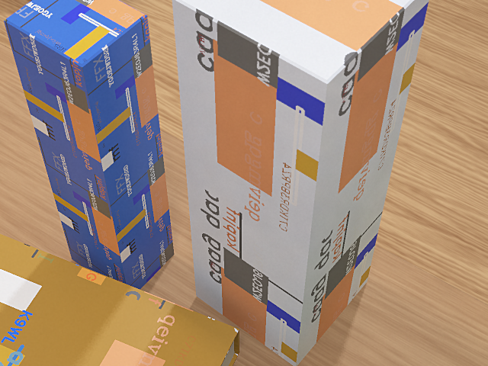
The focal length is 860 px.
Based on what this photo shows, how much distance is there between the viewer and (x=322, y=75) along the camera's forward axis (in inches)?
11.45

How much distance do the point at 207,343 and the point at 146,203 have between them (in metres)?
0.078

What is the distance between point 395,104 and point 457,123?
135.3 cm

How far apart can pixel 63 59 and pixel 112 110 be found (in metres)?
0.036

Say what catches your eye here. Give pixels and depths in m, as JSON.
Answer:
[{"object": "box", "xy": [97, 130], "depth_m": 0.372}]

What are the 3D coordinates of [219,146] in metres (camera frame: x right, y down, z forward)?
(-0.010, -0.016, 0.362)

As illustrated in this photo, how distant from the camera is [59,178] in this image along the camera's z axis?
1.416ft

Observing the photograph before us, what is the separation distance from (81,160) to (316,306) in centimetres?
13.6

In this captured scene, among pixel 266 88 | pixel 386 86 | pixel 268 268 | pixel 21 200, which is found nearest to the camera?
pixel 266 88

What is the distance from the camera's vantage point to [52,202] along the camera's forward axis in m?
0.526

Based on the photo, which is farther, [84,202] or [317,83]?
[84,202]

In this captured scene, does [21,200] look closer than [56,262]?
No

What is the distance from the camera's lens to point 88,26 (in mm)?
354

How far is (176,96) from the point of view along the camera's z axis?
5.608 ft

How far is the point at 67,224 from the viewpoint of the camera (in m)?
0.467

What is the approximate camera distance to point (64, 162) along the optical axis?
16.29 inches

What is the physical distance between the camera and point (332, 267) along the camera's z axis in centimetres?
41.4

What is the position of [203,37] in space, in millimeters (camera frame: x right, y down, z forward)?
(-15, -54, 319)
